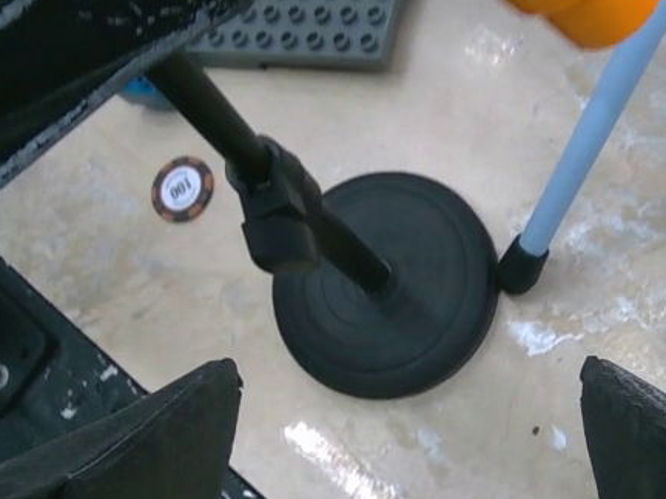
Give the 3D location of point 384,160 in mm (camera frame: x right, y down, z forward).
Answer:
(28, -47, 359)

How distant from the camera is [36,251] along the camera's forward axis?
0.43m

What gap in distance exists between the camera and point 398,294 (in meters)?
0.32

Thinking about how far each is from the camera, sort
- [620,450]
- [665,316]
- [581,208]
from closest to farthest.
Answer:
1. [620,450]
2. [665,316]
3. [581,208]

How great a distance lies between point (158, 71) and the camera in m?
0.17

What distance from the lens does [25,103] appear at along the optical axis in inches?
5.70

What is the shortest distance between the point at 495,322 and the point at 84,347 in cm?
23.4

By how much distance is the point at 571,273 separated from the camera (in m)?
0.30

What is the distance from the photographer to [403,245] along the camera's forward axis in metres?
0.33

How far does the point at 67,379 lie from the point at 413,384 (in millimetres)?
206

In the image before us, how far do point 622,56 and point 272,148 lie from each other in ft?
0.41

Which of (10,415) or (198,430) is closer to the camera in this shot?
(198,430)

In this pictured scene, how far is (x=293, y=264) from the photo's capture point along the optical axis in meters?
0.20

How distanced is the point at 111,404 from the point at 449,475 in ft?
0.63

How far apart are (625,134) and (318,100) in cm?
16.7

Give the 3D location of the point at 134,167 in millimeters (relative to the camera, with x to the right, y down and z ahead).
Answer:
(-117, -49, 422)

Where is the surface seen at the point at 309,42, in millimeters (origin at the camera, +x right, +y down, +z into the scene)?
(-12, -111, 372)

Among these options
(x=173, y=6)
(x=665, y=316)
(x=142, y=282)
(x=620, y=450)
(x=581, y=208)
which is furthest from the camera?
(x=142, y=282)

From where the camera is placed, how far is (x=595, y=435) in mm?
129

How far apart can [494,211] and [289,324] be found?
116 millimetres

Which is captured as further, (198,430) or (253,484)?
(253,484)

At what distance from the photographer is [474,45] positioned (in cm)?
35.8

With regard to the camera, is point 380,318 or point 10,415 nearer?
point 380,318
